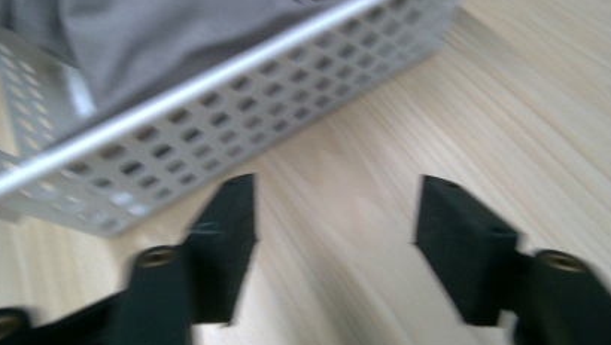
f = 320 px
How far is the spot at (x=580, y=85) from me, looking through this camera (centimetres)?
Roughly 19.8 centimetres.
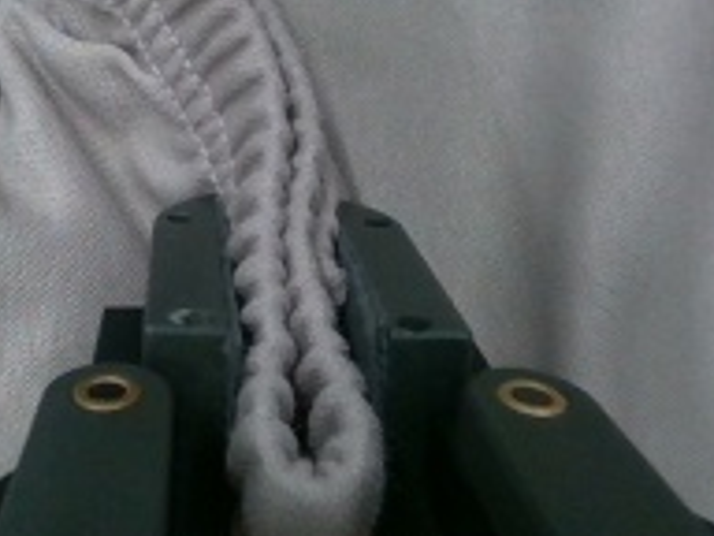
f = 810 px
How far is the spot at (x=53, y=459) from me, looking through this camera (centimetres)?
Roughly 5.9 centimetres.
